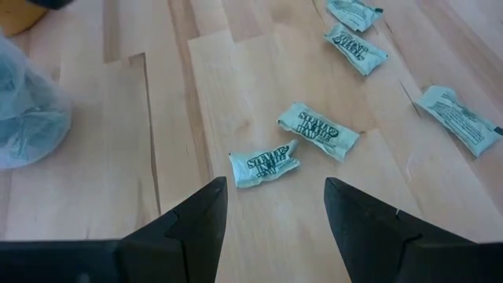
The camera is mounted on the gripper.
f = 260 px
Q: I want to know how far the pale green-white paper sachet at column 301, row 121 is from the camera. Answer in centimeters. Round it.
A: The pale green-white paper sachet at column 301, row 121 sits about 19 centimeters away.
